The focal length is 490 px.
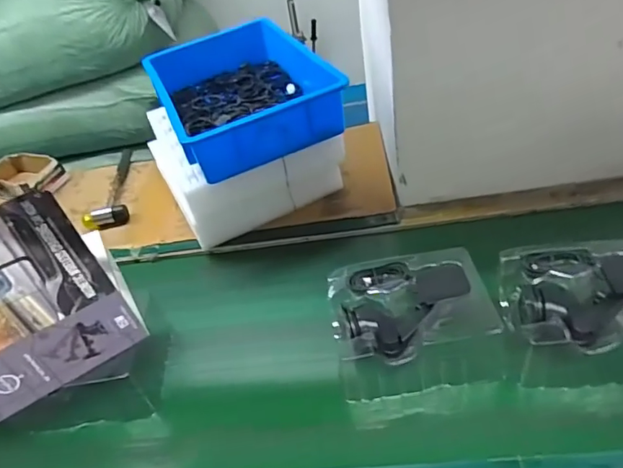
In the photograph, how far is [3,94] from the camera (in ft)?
5.681

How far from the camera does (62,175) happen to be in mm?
1146

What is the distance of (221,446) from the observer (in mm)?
759

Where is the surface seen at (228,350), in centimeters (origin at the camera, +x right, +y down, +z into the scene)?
(-13.2, 18.7, 78.5)

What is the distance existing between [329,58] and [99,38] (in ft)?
4.376

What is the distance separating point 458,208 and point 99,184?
0.772 m

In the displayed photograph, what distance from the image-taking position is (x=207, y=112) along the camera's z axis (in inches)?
36.68

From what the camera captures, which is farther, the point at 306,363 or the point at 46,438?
the point at 306,363

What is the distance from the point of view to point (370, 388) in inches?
23.73

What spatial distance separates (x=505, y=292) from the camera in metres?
0.650

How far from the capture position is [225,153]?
0.757 meters

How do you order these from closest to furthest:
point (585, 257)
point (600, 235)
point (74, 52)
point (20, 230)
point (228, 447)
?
point (20, 230) < point (585, 257) < point (228, 447) < point (600, 235) < point (74, 52)

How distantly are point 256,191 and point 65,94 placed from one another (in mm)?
1338

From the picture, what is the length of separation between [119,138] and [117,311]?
1.497 m

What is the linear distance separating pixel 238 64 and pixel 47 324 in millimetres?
747

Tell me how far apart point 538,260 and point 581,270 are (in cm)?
4.9

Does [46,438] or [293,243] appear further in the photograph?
[293,243]

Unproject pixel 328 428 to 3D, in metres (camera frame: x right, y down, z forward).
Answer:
(0.028, 0.325, 0.816)

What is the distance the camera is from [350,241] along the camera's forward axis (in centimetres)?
92.3

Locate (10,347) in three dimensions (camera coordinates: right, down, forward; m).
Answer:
(-0.338, 0.127, 0.546)

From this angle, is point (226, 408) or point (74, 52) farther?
point (74, 52)

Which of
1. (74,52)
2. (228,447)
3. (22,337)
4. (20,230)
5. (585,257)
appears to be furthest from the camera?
(74,52)

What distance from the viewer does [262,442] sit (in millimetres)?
787
